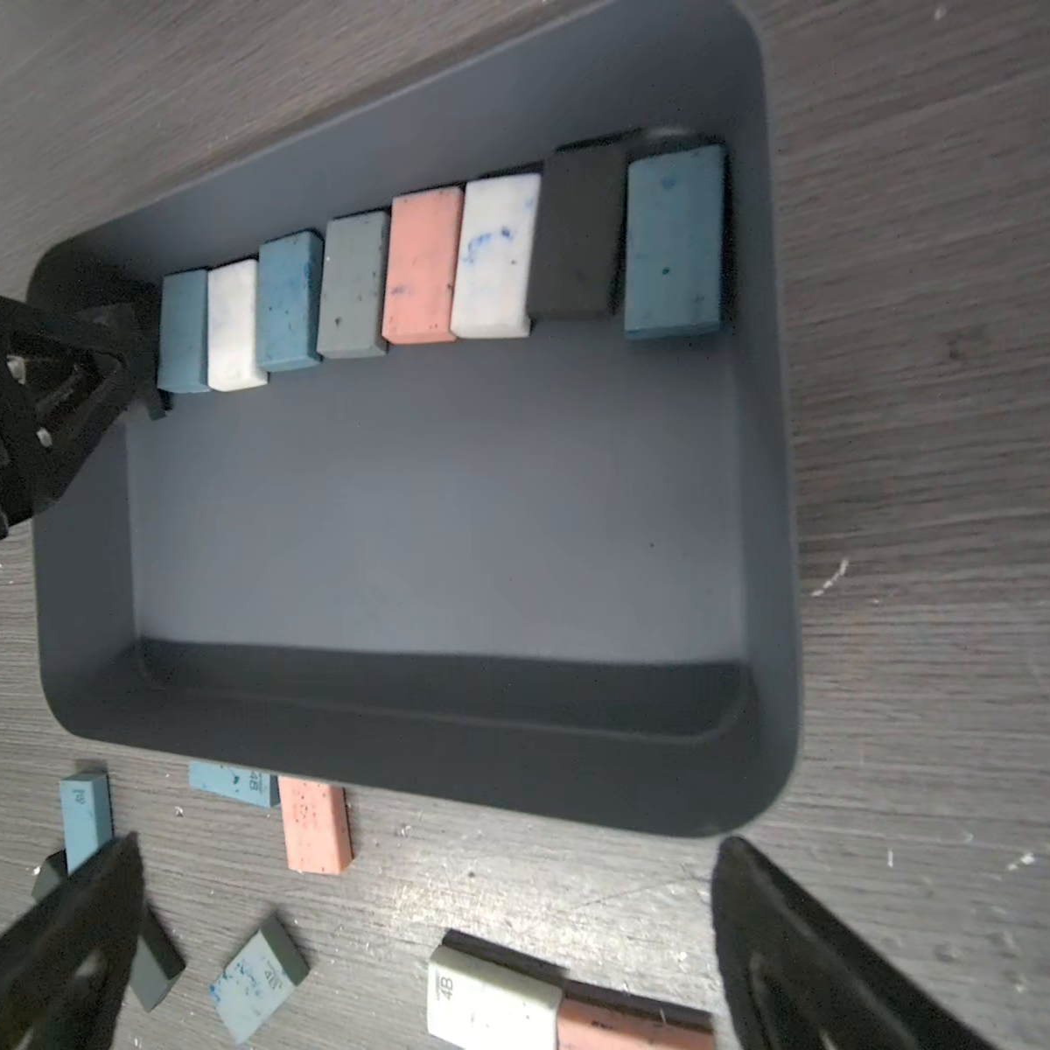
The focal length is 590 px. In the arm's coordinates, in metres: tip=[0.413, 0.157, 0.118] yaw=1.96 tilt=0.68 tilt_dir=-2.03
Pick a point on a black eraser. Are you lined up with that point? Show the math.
Black eraser: at (580, 216)
Going straight down, the gripper lands at: (597, 711)
Gap right in the image ≈ -0.001 m
Gap up in the image ≈ 0.138 m
Image right, in the arm's axes = (cos(yaw), sin(yaw)) = (cos(1.96), sin(1.96)) = (-0.379, 0.925)
Image up, in the arm's axes = (-sin(yaw), cos(yaw)) = (-0.925, -0.379)
Move = gap right × image right + gap up × image up = -0.001 × (-0.379, 0.925) + 0.138 × (-0.925, -0.379) = (-0.127, -0.053) m
New position = tip + move = (0.413, 0.157) + (-0.127, -0.053) = (0.286, 0.104) m
Distance to move = √((-0.127)² + (-0.053)²) = 0.138 m
Lined up (within 0.02 m)? 0.138 ≥ 0.02, so no
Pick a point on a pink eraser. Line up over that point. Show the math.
Pink eraser: at (423, 213)
Going straight down, the gripper lands at: (597, 711)
Gap right in the image ≈ -0.053 m
Gap up in the image ≈ 0.150 m
Image right, in the arm's axes = (cos(yaw), sin(yaw)) = (cos(1.96), sin(1.96)) = (-0.379, 0.925)
Image up, in the arm's axes = (-sin(yaw), cos(yaw)) = (-0.925, -0.379)
Move = gap right × image right + gap up × image up = -0.053 × (-0.379, 0.925) + 0.150 × (-0.925, -0.379) = (-0.119, -0.106) m
New position = tip + move = (0.413, 0.157) + (-0.119, -0.106) = (0.294, 0.051) m
Distance to move = √((-0.119)² + (-0.106)²) = 0.159 m
Lined up already (within 0.02 m)? 0.159 ≥ 0.02, so no
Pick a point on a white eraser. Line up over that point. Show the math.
White eraser: at (498, 220)
Going straight down, the gripper lands at: (597, 711)
Gap right in the image ≈ -0.027 m
Gap up in the image ≈ 0.143 m
Image right, in the arm's axes = (cos(yaw), sin(yaw)) = (cos(1.96), sin(1.96)) = (-0.379, 0.925)
Image up, in the arm's axes = (-sin(yaw), cos(yaw)) = (-0.925, -0.379)
Move = gap right × image right + gap up × image up = -0.027 × (-0.379, 0.925) + 0.143 × (-0.925, -0.379) = (-0.122, -0.079) m
New position = tip + move = (0.413, 0.157) + (-0.122, -0.079) = (0.291, 0.078) m
Distance to move = √((-0.122)² + (-0.079)²) = 0.145 m
Lined up already (within 0.02 m)? 0.145 ≥ 0.02, so no
